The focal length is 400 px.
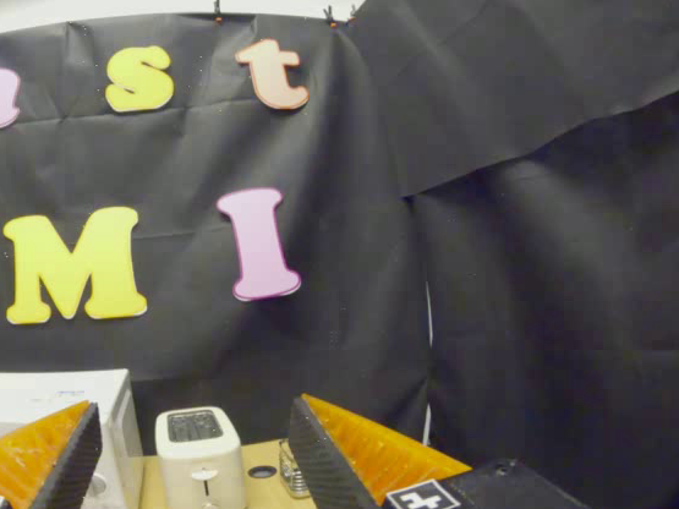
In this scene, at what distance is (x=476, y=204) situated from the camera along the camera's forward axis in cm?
92.0

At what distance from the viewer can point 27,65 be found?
0.746m

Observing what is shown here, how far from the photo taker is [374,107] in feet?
3.857

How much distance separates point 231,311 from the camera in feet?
2.985

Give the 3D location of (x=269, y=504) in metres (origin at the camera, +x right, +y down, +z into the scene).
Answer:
(-0.066, 0.471, 0.537)

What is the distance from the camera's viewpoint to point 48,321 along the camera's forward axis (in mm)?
723

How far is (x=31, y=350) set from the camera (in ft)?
2.266

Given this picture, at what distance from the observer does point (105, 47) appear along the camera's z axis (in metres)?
0.880

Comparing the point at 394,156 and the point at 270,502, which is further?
the point at 394,156

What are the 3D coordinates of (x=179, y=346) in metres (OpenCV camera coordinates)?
(-0.364, 0.252, 0.847)

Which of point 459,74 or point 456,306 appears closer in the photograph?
point 459,74

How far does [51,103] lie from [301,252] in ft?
2.737

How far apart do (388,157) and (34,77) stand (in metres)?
1.076

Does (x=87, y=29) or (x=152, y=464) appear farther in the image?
(x=87, y=29)

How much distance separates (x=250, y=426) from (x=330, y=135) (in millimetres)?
912

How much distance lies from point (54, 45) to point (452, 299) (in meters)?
1.396

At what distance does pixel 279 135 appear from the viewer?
1.042 metres
